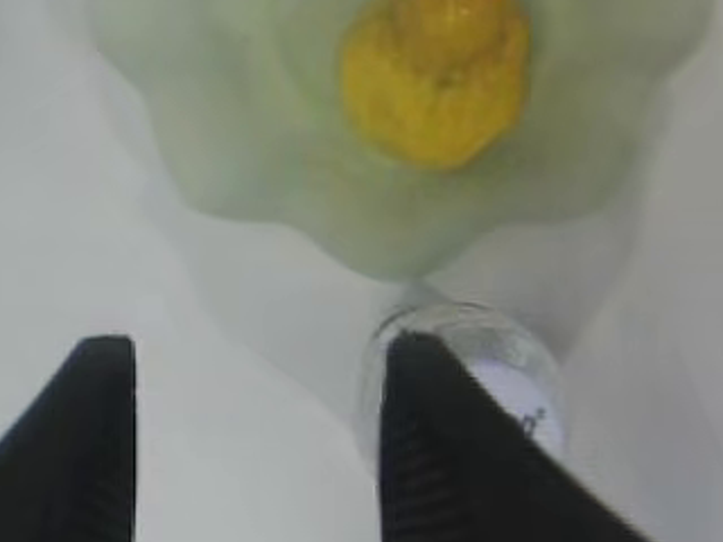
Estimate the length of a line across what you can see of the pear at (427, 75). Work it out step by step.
Actual size ~ 7.1 cm
Opposite edges: (357, 132), (518, 4)
Size in pixels = sqrt((518 - 357)**2 + (132 - 4)**2) = 206 px
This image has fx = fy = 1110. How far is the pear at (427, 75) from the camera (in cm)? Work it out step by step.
Distance from the camera = focal length * actual size / size in pixels = 1110 * 7.1 / 206 = 38.3 cm
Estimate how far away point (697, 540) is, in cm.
39.5
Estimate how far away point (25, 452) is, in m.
0.09
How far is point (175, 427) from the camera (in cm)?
42.5
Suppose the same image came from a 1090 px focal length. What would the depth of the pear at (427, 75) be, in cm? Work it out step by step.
Distance from the camera = focal length * actual size / size in pixels = 1090 * 7.1 / 206 = 37.6 cm
